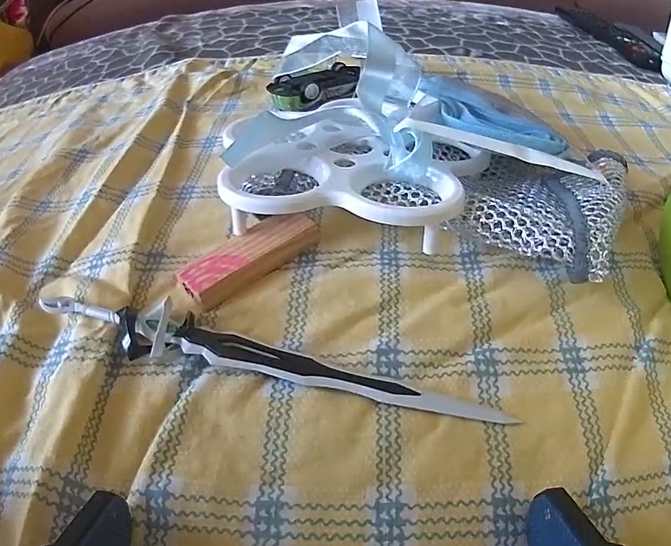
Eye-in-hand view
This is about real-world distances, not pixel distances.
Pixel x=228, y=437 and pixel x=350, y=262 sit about 7.4cm from each other.
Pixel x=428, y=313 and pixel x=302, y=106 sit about 14.0cm from each other.
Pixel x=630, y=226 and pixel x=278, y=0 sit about 95.1cm from each other.
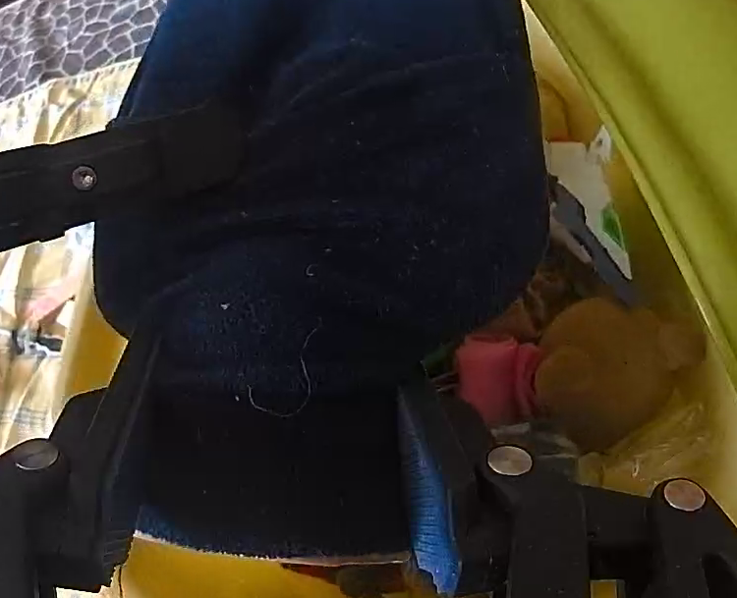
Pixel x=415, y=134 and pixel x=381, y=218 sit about 1.8cm from each other.
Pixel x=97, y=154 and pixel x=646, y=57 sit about 12.1cm from each other.
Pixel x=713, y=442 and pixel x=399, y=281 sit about 12.8cm from each other.
